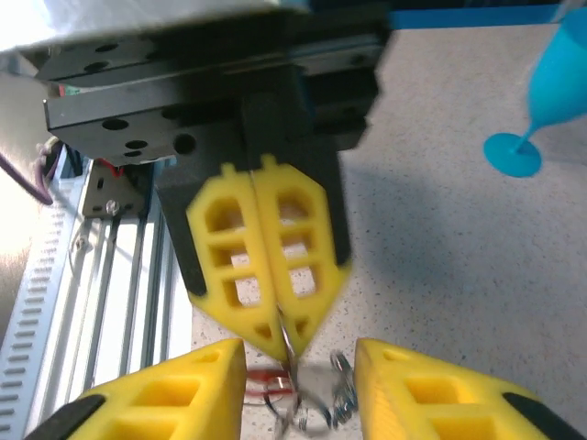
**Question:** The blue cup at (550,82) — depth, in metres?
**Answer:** Looks like 0.347 metres.

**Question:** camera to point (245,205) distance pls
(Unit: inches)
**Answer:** Depth: 4.0 inches.

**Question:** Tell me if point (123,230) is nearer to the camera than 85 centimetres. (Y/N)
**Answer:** Y

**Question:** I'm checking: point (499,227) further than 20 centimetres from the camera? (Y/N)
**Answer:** Y

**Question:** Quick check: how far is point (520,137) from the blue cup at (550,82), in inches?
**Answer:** 5.6 inches or so.

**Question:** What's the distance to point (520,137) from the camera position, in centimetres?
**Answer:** About 47.8 centimetres from the camera.

